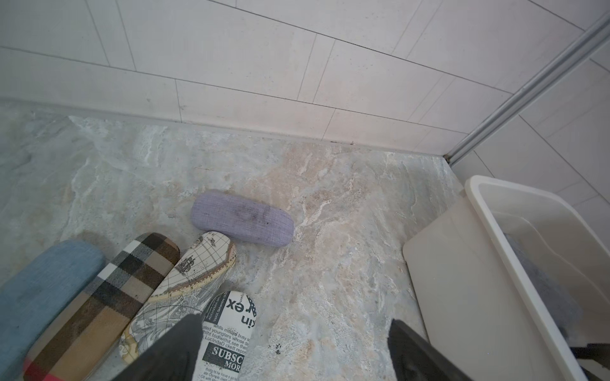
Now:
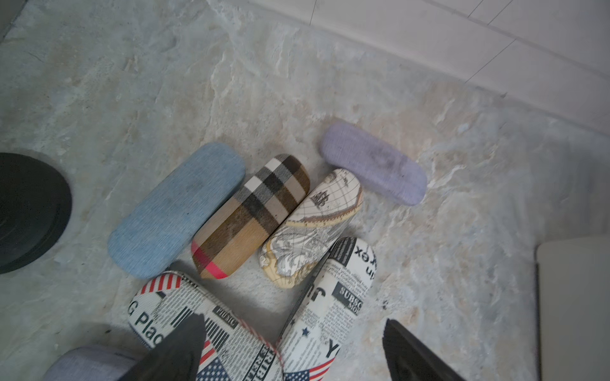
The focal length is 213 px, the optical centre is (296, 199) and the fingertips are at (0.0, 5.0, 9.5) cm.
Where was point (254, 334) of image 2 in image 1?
out of view
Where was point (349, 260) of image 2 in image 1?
[220, 316]
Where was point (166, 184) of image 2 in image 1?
out of view
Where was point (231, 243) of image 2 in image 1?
[77, 342]
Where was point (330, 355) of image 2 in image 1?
out of view
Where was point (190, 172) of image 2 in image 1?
[26, 280]
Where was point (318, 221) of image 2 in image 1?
[184, 287]
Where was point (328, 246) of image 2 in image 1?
[200, 309]
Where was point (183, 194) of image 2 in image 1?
[12, 306]
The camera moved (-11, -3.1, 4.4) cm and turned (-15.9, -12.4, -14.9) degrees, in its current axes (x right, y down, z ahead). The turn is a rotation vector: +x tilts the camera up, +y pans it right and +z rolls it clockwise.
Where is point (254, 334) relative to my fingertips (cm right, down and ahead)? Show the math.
Match in image 1: out of view, so can't triangulate
Estimated depth ≈ 19.9 cm
Right of the camera ≈ -4.0 cm
Down from the camera ≈ 11.7 cm
Offset = (right, down, depth) − fingertips = (-4.0, 11.7, 19.9) − (0.0, 5.0, 9.5) = (-4.0, 6.7, 10.4) cm
Between the fingers? no
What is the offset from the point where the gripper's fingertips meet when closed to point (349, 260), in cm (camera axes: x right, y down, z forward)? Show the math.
Match in image 1: (220, 316)
Lens distortion: small
Without the rotation = (220, 316) rotated by (15.9, 12.4, 14.9) degrees = (257, 230)
Disparity in x = 257 − 349 = -92 px
Pixels from centre = 257 − 296 = -39 px
Depth = (focal length × move right − pixels from centre × move ahead) ÷ disparity = (213 × (-11) − (-39) × 4.4) ÷ (-92) = (-2343 − (-171.6)) ÷ (-92) = -2171.4 ÷ (-92) = 23.6 cm
Right of the camera ≈ 5.8 cm
Down from the camera ≈ 6.3 cm
Offset = (right, down, depth) − fingertips = (5.8, 6.3, 23.6) − (0.0, 5.0, 9.5) = (5.8, 1.3, 14.1) cm
Between the fingers? no
